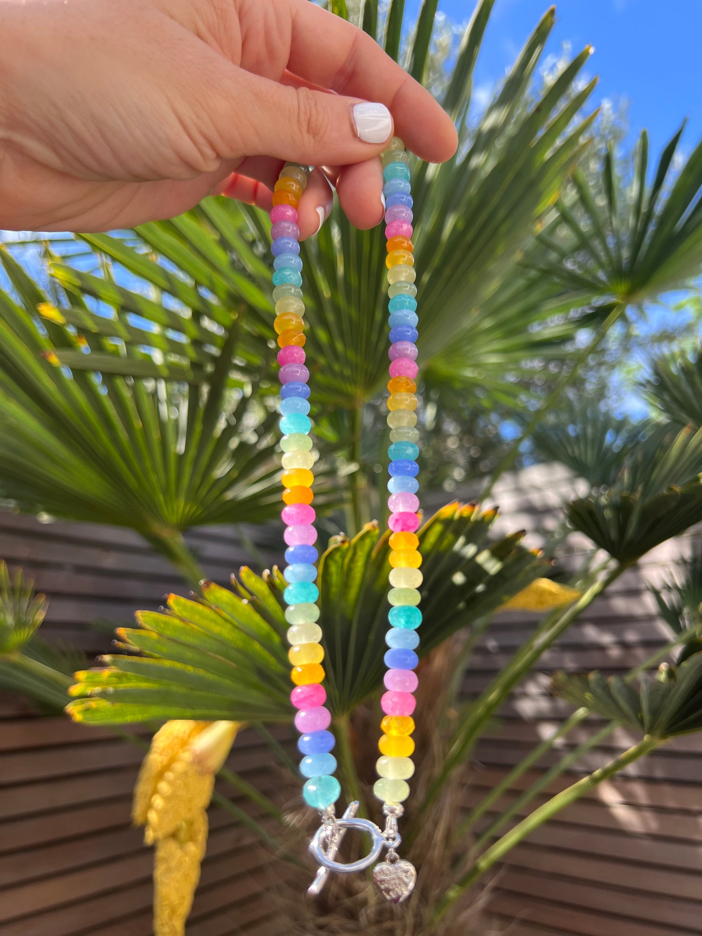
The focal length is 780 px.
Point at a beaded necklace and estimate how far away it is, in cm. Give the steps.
Location: (304, 536)
Edges: (394, 137), (394, 900)
Size in the image = 900 − 137 = 763 px
Real size ≈ 21.8 cm
Depth = focal length × real size ÷ size in the image = 780 × 21.8 ÷ 763 = 22.3 cm
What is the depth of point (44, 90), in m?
0.20
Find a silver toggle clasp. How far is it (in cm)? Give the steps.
Location: (334, 841)
Edges: (307, 892), (369, 819)
Size in the image = √((369 − 307)² + (892 − 819)²) = 96 px
Real size ≈ 2.5 cm
Depth = focal length × real size ÷ size in the image = 780 × 2.5 ÷ 96 = 20.3 cm
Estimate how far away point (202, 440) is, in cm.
30.1
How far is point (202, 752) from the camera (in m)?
0.27
